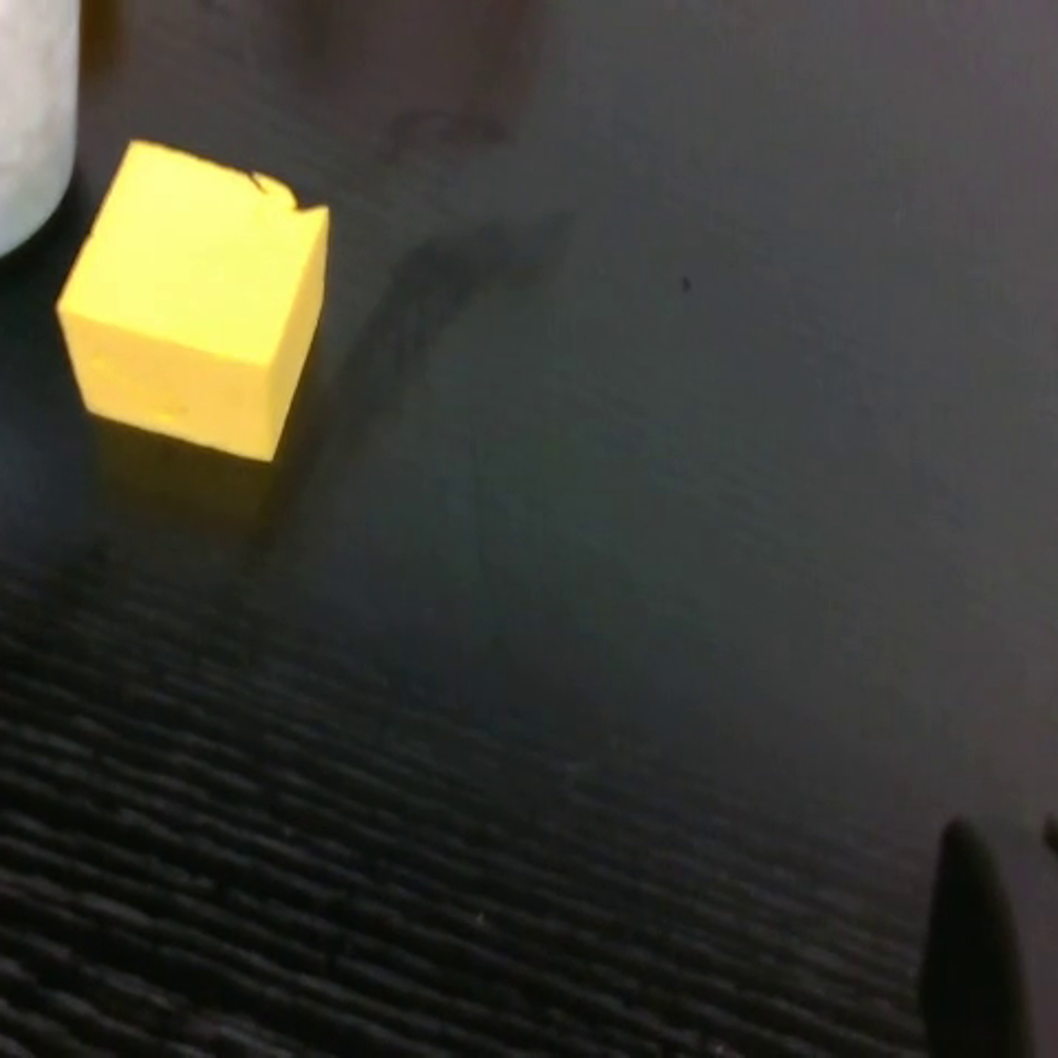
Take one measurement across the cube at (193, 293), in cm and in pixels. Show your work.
Physical size ≈ 4.9 cm
Opposite edges: (151, 429), (232, 170)
Apparent size = sqrt((232 - 151)^2 + (429 - 170)^2) = 271 px
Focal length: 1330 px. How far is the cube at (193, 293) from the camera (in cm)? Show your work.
Distance from the camera = focal length * physical size / apparent size = 1330 * 4.9 / 271 = 24.0 cm
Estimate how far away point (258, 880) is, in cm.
22.1
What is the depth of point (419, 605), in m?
0.247
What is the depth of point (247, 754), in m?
0.229
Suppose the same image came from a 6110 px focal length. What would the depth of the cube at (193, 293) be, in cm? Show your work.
Distance from the camera = focal length * physical size / apparent size = 6110 * 4.9 / 271 = 110.5 cm
